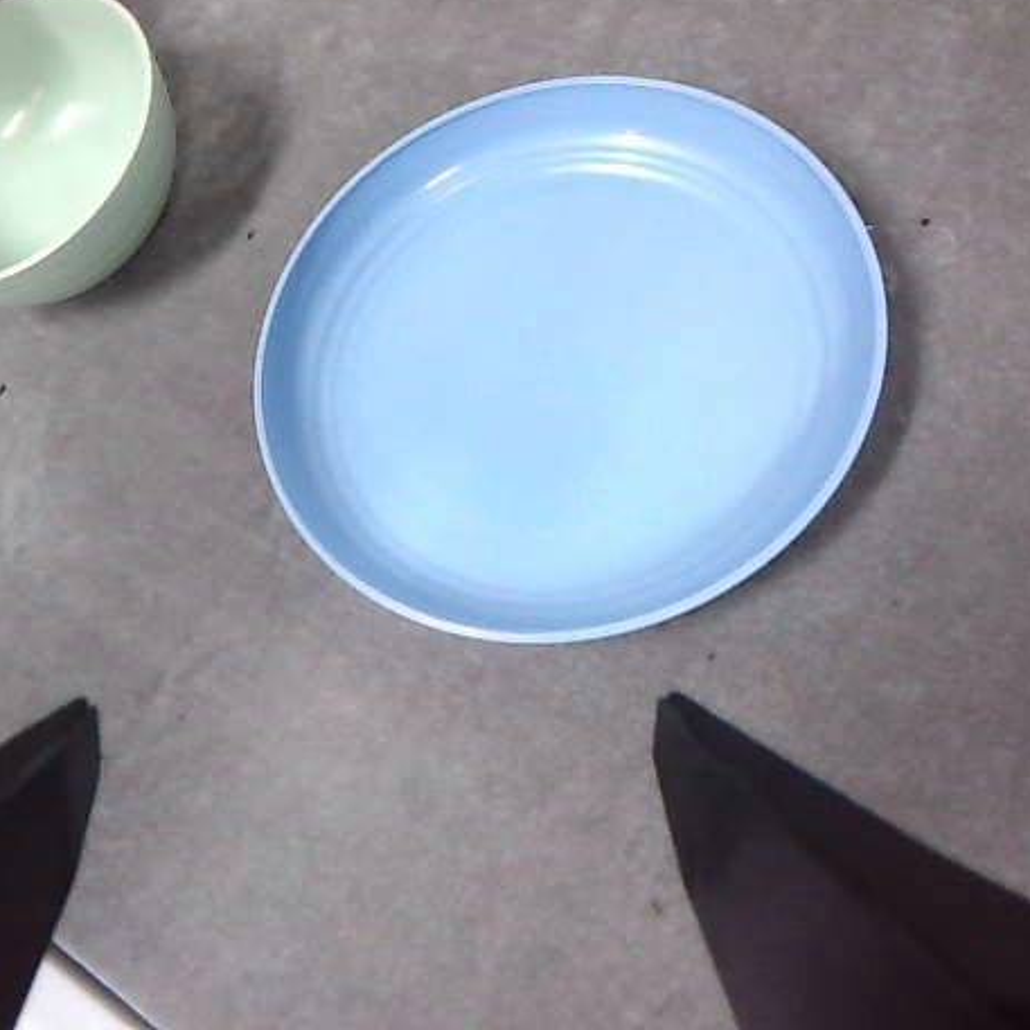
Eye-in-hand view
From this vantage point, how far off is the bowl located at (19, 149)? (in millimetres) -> I'd say 454 mm.
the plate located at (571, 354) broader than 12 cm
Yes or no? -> yes
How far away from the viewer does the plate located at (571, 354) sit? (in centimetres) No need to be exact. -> Close to 35 cm.
